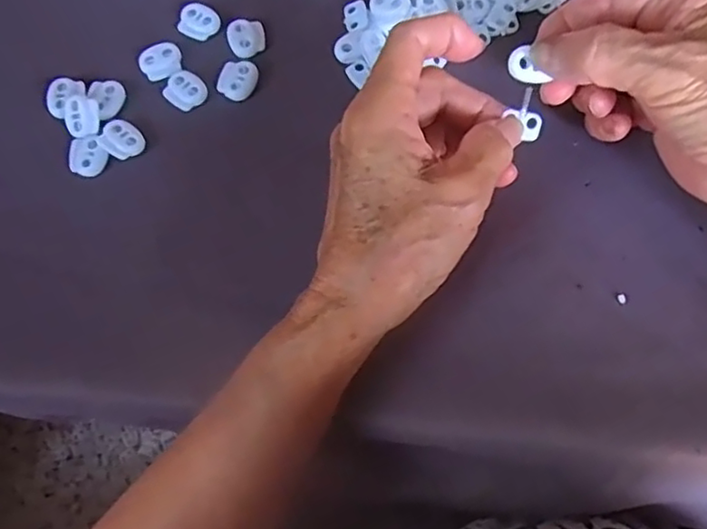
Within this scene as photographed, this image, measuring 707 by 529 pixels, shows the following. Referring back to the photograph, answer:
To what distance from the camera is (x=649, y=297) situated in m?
0.290

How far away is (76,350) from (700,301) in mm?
294

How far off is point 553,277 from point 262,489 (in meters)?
0.163

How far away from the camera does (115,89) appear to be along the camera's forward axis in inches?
12.95

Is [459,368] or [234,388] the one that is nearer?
[234,388]

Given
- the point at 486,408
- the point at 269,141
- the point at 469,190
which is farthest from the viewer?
the point at 269,141

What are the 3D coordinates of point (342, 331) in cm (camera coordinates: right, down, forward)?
(-0.4, 2.5, 23.7)

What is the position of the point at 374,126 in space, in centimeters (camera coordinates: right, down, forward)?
(0.8, -5.3, 24.0)

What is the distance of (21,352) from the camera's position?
300mm

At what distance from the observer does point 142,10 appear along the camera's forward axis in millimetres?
350

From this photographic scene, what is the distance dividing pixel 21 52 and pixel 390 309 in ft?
0.865

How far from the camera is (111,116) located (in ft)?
1.066

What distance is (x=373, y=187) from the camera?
0.784ft

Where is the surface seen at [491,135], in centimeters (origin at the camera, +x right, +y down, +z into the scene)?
(5.8, -5.4, 26.0)

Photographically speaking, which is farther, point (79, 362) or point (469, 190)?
point (79, 362)

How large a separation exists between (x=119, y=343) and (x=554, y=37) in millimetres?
241

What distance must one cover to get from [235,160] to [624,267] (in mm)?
198

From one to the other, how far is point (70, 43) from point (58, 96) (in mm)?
39

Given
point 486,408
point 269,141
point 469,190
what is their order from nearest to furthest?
point 469,190, point 486,408, point 269,141

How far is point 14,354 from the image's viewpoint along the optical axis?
0.985 feet

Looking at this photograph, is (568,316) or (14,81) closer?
(568,316)

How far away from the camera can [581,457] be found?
0.283 meters

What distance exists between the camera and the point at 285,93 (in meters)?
0.329
